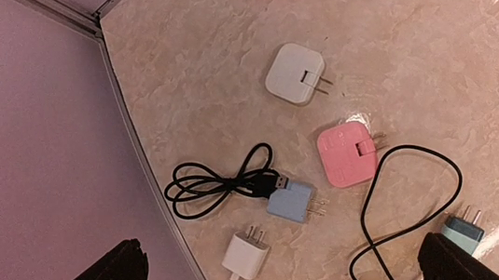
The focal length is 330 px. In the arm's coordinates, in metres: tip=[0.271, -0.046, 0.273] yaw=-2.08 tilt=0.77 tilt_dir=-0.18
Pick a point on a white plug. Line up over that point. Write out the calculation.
White plug: pixel (293, 77)
Spot straight below the gripper: (356, 202)
Error right in the picture ≈ -0.061 m
Error up in the picture ≈ 0.144 m
Picture right, in the arm's axes = (cos(yaw), sin(yaw)) = (cos(-2.08), sin(-2.08)) = (-0.487, -0.873)
Picture up, in the arm's axes = (-sin(yaw), cos(yaw)) = (0.873, -0.487)
Move = error right × picture right + error up × picture up = -0.061 × (-0.487, -0.873) + 0.144 × (0.873, -0.487) = (0.155, -0.017) m
New position = tip + move = (0.271, -0.046) + (0.155, -0.017) = (0.426, -0.063) m
Length of the move = √(0.155² + (-0.017)²) = 0.156 m
Lined up before the move (within 0.02 m)? 0.156 ≥ 0.02, so no
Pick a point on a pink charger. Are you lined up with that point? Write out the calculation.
Pink charger: pixel (345, 146)
Spot straight below the gripper: (356, 202)
Error right in the picture ≈ -0.007 m
Error up in the picture ≈ 0.061 m
Picture right, in the arm's axes = (cos(yaw), sin(yaw)) = (cos(-2.08), sin(-2.08)) = (-0.487, -0.873)
Picture up, in the arm's axes = (-sin(yaw), cos(yaw)) = (0.873, -0.487)
Move = error right × picture right + error up × picture up = -0.007 × (-0.487, -0.873) + 0.061 × (0.873, -0.487) = (0.057, -0.024) m
New position = tip + move = (0.271, -0.046) + (0.057, -0.024) = (0.328, -0.070) m
Length of the move = √(0.057² + (-0.024)²) = 0.062 m
Lined up (within 0.02 m)? 0.062 ≥ 0.02, so no
